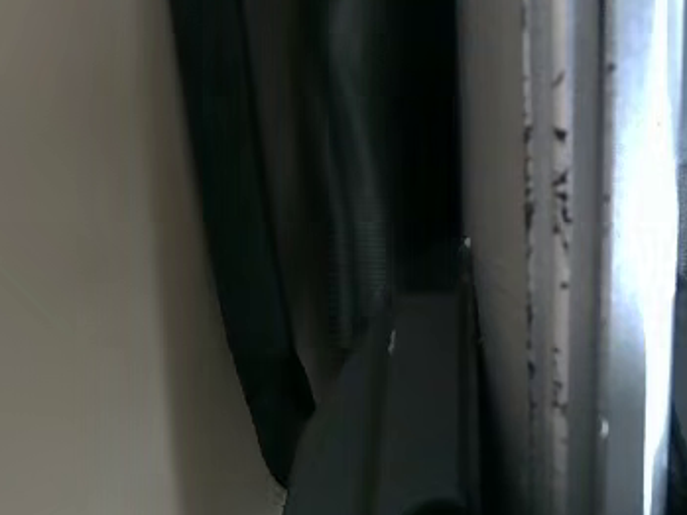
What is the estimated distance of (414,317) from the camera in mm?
73

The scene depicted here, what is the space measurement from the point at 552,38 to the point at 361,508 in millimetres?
38

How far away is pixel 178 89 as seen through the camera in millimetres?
133

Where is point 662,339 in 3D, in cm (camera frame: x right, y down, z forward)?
(2.4, 0.6, 5.7)

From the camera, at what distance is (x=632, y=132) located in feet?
0.176

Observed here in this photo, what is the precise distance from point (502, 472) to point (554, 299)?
0.063 ft

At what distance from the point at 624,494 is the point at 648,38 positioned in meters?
0.034

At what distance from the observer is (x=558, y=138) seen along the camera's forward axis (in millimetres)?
55

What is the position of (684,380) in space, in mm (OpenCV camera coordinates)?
(30, 11, 66)

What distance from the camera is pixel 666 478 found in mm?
60

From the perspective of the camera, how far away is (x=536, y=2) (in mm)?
55

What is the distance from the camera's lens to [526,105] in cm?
5.7

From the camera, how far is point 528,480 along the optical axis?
0.206 feet

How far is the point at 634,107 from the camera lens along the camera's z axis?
0.175ft

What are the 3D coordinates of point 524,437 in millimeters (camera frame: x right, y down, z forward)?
(15, 14, 63)
